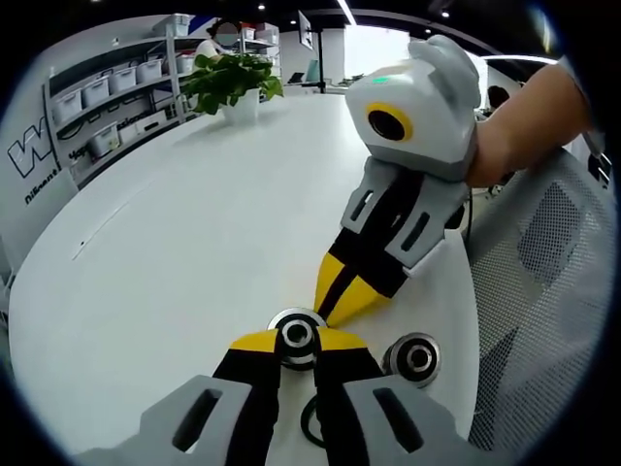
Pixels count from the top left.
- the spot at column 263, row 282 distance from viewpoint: 17.5 centimetres
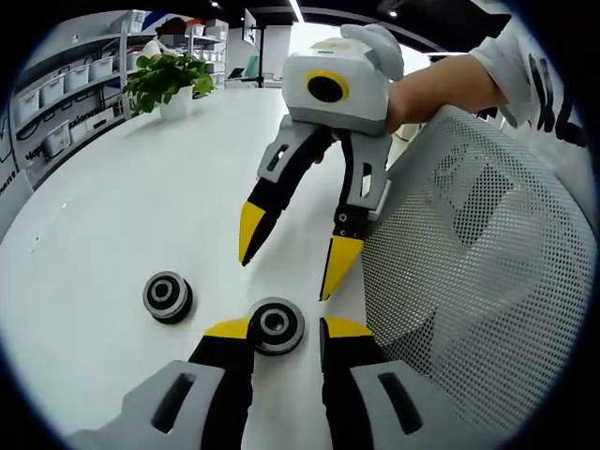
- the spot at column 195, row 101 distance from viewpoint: 88.9 centimetres
